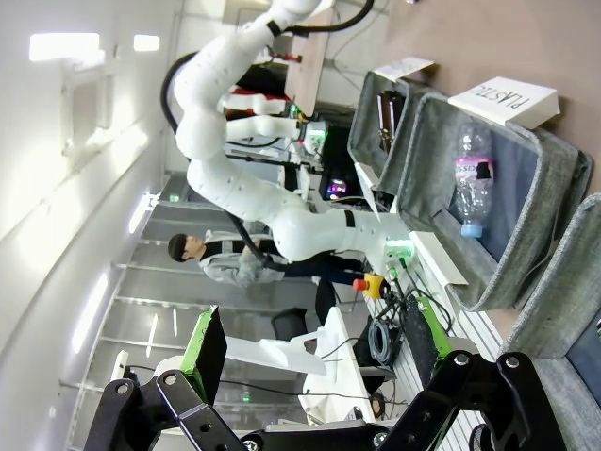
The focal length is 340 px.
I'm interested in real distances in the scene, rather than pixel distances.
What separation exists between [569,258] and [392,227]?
59.9 cm

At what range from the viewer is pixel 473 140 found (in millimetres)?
441

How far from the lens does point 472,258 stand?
0.436m

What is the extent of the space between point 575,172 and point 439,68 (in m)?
0.388

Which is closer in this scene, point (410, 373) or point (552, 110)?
point (552, 110)

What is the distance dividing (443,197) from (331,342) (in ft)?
2.330

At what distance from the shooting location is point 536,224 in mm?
289

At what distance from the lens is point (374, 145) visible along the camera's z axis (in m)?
0.797

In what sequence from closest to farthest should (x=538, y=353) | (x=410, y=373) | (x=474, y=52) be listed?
(x=538, y=353)
(x=474, y=52)
(x=410, y=373)

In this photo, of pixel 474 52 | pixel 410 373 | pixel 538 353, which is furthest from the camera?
pixel 410 373

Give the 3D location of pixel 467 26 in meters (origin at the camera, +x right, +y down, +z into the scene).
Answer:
(0.289, -0.345, 0.477)

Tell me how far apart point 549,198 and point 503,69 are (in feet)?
0.790

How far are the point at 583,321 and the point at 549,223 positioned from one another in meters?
0.114

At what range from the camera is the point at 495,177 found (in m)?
0.418

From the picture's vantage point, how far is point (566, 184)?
0.276m

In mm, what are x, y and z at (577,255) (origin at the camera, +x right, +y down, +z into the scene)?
(248, 24, 234)

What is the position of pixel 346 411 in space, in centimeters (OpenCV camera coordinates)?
(14.1, 55.7, 92.2)

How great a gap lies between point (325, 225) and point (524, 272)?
519 mm

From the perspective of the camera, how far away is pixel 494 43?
0.414 metres

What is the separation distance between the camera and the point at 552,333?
27.2cm

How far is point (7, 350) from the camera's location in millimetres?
1485

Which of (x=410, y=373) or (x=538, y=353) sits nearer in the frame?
(x=538, y=353)
